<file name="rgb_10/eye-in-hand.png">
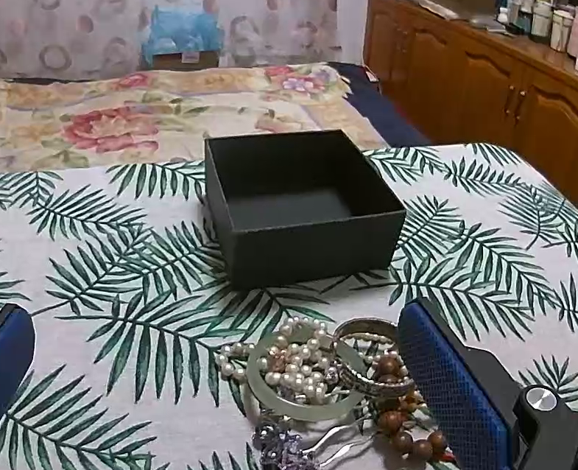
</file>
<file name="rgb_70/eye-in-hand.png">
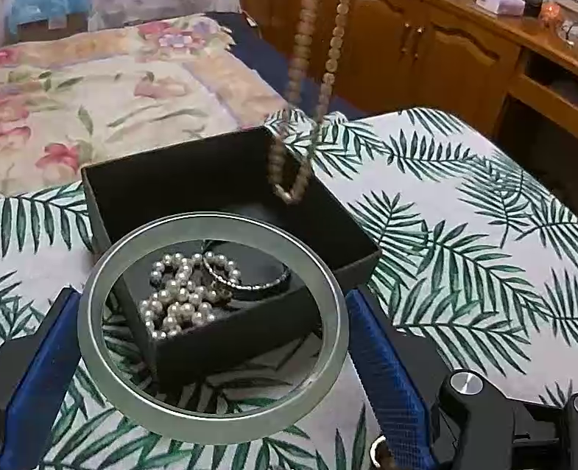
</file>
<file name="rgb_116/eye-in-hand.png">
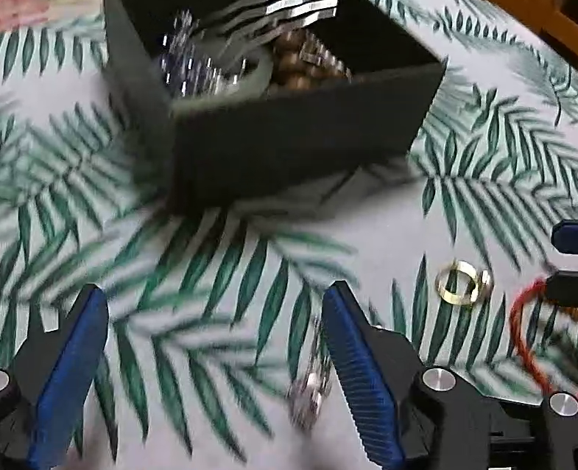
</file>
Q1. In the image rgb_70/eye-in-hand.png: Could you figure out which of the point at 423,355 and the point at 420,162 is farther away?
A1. The point at 420,162.

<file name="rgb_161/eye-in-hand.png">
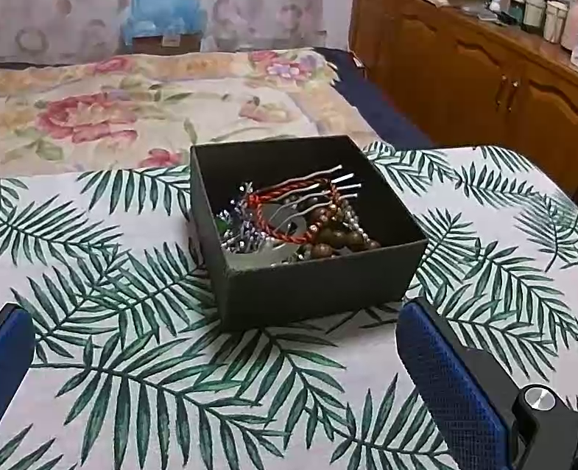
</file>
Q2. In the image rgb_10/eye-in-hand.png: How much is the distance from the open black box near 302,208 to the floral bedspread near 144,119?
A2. Approximately 91.8 centimeters.

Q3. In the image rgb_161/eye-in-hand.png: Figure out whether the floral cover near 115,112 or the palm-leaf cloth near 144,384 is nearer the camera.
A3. The palm-leaf cloth.

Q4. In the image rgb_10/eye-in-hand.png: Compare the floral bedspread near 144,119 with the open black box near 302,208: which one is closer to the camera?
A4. The open black box.

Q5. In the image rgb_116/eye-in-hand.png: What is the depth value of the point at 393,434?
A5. Approximately 7.4 centimeters.

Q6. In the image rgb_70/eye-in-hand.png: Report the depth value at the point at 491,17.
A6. Approximately 113.7 centimeters.

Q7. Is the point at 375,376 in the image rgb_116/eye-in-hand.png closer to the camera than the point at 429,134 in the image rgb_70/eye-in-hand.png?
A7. Yes.

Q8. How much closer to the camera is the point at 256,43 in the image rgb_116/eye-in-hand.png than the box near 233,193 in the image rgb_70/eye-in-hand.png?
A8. 11.4 centimeters.

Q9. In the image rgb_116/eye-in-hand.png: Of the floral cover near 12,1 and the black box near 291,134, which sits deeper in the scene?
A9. The floral cover.

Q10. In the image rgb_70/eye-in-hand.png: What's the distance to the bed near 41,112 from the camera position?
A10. Approximately 89.4 centimeters.

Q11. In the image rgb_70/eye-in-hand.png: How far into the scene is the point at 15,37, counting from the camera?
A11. Approximately 146.9 centimeters.

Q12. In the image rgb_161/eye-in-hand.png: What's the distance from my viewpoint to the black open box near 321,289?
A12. Approximately 26.6 centimeters.

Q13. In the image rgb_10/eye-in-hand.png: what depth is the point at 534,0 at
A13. Approximately 153.3 centimeters.

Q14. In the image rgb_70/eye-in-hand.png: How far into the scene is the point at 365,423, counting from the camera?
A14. Approximately 22.6 centimeters.

